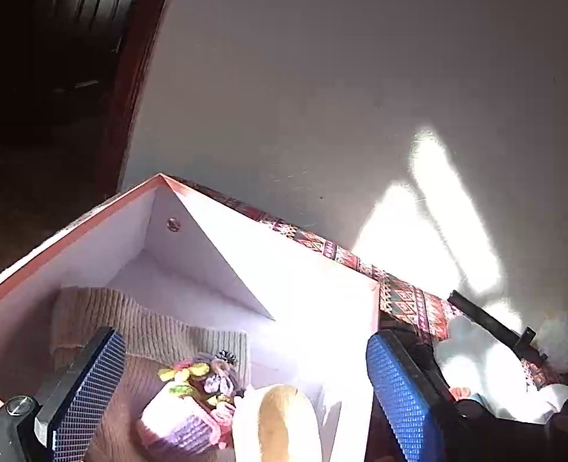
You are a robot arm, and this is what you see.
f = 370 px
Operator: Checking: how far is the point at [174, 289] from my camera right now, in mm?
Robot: 457 mm
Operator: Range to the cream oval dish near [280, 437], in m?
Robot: 0.249 m
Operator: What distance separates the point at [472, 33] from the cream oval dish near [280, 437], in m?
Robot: 0.730 m
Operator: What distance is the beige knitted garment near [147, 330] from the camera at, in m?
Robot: 0.331 m
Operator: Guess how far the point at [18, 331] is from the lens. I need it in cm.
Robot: 25.0 cm
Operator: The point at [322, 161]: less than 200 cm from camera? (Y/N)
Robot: Y
